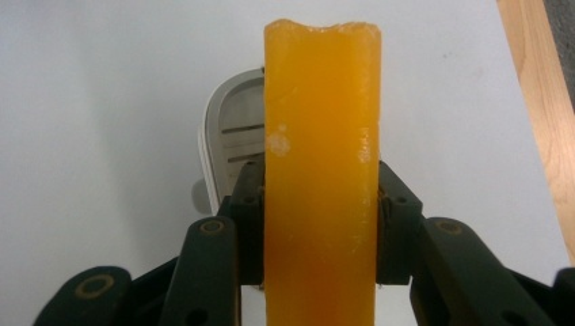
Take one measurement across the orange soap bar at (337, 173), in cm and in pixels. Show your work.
True size ≈ 2.9 cm
Edges: (266, 173), (377, 173)
Size in the image = 377 − 266 = 111 px
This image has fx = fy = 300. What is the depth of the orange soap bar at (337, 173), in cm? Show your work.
Distance = focal length × true size ÷ size in the image = 300 × 2.9 ÷ 111 = 7.8 cm
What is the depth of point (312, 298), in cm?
7.7
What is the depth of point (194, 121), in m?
0.20
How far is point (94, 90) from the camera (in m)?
0.20
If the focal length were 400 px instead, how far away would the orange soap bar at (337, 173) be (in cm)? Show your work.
Distance = focal length × true size ÷ size in the image = 400 × 2.9 ÷ 111 = 10.5 cm
